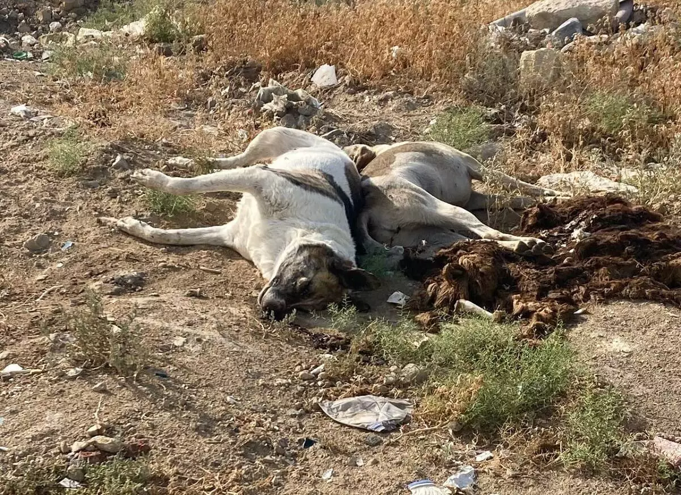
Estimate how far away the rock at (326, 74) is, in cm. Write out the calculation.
Opposite edges: (310, 80), (337, 80)
Actual size ≈ 30.6 cm
Size in pixels = 337 - 310 = 27 px
Focal length ≈ 790 px
Depth = focal length × actual size / size in pixels = 790 × 30.6 / 27 = 895.3 cm
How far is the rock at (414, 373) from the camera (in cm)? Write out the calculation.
Opposite edges: (402, 373), (428, 373)
Actual size ≈ 14.7 cm
Size in pixels = 428 - 402 = 26 px
Depth = focal length × actual size / size in pixels = 790 × 14.7 / 26 = 446.7 cm
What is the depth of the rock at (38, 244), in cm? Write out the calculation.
Opposite edges: (25, 249), (49, 237)
Actual size ≈ 18.6 cm
Size in pixels = √((49 - 25)² + (249 - 237)²) = 27 px
Depth = focal length × actual size / size in pixels = 790 × 18.6 / 27 = 544.2 cm
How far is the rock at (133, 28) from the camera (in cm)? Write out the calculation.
Opposite edges: (121, 33), (147, 24)
Actual size ≈ 35.2 cm
Size in pixels = √((147 - 121)² + (33 - 24)²) = 28 px
Depth = focal length × actual size / size in pixels = 790 × 35.2 / 28 = 993.1 cm
